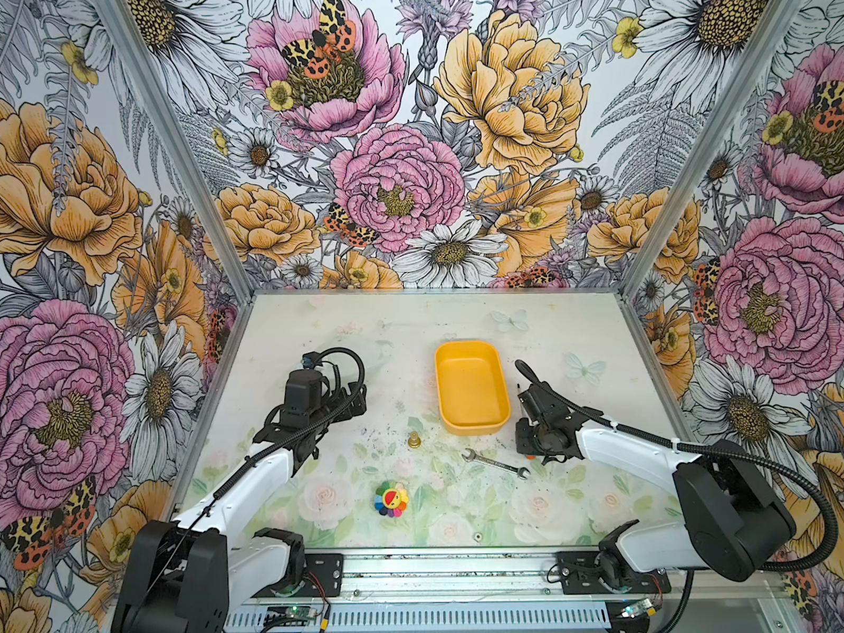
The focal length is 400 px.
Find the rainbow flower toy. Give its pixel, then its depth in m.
(392, 497), 0.833 m
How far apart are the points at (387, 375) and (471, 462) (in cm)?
30.7
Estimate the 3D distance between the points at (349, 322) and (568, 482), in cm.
69.9
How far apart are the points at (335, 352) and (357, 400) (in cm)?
11.4
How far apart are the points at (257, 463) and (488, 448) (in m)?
0.54
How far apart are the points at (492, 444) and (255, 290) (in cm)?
86.7
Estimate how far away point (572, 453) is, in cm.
66.4
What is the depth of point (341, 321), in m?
1.16
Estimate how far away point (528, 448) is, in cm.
82.5
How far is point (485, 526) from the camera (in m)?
0.81
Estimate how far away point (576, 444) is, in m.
0.64
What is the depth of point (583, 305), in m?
1.22
